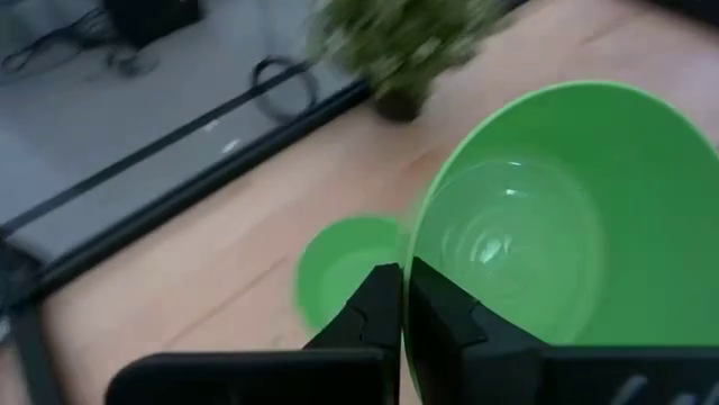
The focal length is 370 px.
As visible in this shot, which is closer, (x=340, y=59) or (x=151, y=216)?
(x=340, y=59)

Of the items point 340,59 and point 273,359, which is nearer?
point 273,359

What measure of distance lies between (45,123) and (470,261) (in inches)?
86.74

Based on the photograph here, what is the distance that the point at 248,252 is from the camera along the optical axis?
0.365m

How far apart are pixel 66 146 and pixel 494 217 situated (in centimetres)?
200.3

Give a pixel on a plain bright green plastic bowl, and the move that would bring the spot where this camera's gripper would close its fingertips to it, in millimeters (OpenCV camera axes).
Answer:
[539,225], offset (61, -11, 36)

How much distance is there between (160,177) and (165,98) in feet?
1.643

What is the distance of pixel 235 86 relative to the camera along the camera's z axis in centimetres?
176.2

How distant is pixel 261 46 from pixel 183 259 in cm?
183.1

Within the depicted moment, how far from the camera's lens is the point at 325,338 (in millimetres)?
61

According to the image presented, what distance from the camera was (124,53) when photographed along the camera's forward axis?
1934mm

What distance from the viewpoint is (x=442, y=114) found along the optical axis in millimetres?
459

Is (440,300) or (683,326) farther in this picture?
(683,326)

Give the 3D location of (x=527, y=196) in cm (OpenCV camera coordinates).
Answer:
(6.5, -0.4, 14.4)

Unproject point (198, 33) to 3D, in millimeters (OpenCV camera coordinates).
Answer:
(-912, -958, 2001)

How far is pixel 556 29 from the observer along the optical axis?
54.8 centimetres

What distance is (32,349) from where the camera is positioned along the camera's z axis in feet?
1.177

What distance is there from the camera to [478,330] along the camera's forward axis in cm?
6.1
